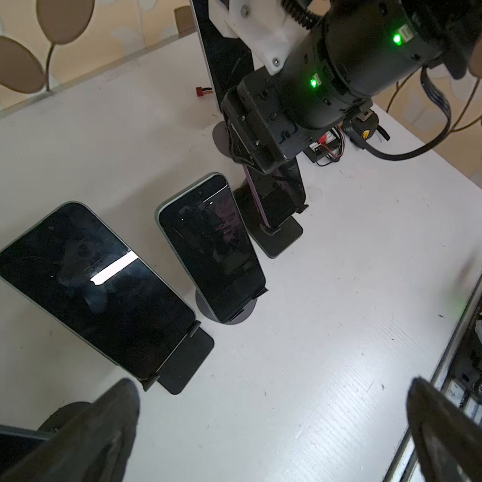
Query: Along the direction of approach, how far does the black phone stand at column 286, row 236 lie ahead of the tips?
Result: Looks like 305 mm.
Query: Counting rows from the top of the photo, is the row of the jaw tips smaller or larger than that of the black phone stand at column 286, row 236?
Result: The row number is larger for the jaw tips.
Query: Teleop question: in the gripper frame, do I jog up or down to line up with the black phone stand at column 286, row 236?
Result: It's down.
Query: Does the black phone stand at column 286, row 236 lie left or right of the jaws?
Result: Going by the photo, right.
